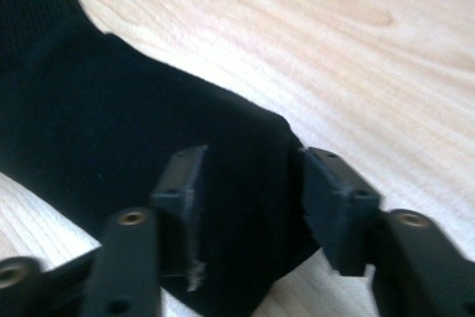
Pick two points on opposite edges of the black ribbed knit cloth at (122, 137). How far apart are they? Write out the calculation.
True size ≈ 8.3 cm
Edges: (70, 217), (169, 67)
Size in the image = √((169 − 70)² + (217 − 67)²) = 180 px
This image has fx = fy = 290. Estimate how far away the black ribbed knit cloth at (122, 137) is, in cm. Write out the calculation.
Distance from the camera = focal length × true size ÷ size in the image = 290 × 8.3 ÷ 180 = 13.4 cm
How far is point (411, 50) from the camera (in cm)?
14.9
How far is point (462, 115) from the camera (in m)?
0.135
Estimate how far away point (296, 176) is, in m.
0.106
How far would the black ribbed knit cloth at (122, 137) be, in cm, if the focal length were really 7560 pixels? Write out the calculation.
Distance from the camera = focal length × true size ÷ size in the image = 7560 × 8.3 ÷ 180 = 348.6 cm
